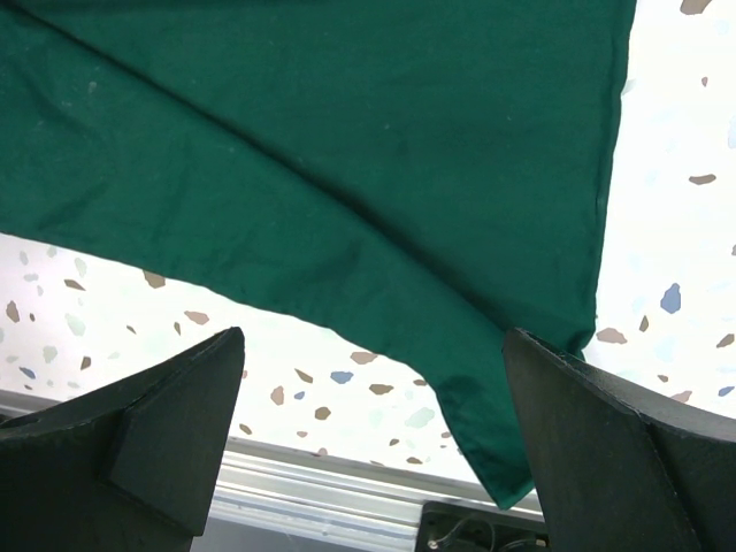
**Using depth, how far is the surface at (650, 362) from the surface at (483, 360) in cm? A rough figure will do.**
12 centimeters

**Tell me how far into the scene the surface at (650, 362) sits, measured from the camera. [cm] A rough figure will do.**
31 centimeters

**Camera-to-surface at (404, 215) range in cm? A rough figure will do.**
29 centimeters

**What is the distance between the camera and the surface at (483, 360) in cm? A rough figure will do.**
33 centimeters

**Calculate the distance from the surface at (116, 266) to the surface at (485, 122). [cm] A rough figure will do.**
29 centimeters

